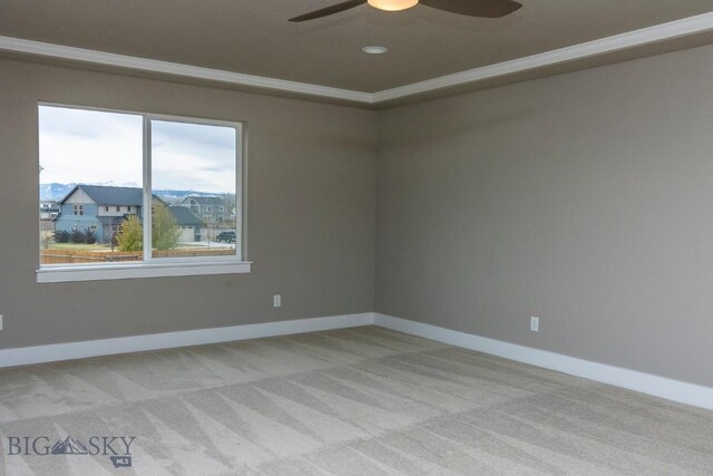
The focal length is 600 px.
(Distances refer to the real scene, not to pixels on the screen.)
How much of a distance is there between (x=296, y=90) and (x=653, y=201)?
3.16 meters

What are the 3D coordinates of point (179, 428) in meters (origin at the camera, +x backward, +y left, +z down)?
(-3.39, 1.00, 1.08)

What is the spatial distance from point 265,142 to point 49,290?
90.6 inches

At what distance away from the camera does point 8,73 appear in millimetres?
4535

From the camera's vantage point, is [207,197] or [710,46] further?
[207,197]

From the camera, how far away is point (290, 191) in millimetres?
5988

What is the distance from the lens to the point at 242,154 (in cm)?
575

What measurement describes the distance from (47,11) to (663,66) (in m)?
3.99

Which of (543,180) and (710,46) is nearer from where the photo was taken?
(710,46)

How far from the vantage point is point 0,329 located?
15.0 ft

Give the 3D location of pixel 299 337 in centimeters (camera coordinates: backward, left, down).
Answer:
(-587, 56, 97)

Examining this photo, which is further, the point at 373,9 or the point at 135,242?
the point at 135,242

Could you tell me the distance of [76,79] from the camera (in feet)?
15.8

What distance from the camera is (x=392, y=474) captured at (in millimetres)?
2859

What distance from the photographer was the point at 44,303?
4.75 meters

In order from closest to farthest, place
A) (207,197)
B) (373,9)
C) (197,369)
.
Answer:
(373,9), (197,369), (207,197)

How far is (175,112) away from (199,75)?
46cm

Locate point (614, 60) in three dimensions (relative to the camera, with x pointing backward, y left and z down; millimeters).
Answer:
(-4273, -1834, -1259)

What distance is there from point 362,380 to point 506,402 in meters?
1.05

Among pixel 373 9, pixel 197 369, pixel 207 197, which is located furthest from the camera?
pixel 207 197

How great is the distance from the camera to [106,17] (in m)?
3.73

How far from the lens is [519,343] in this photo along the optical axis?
5.05 m

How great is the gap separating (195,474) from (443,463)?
47.4 inches
